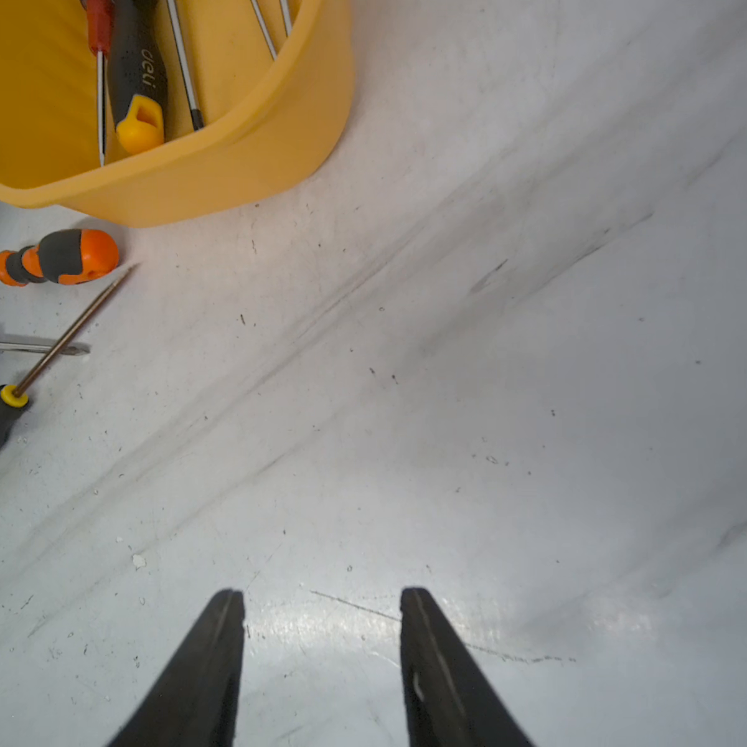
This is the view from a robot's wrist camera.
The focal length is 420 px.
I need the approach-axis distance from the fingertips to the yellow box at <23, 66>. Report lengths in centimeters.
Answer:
Approx. 17 cm.
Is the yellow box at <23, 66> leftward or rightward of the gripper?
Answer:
Left.
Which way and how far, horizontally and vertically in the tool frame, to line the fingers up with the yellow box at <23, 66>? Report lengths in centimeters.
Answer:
Left by 14 cm / up by 12 cm.
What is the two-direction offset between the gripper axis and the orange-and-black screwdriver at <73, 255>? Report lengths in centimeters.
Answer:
Left by 12 cm / up by 5 cm.
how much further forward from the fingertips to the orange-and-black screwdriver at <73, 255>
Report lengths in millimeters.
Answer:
Approx. 142 mm.
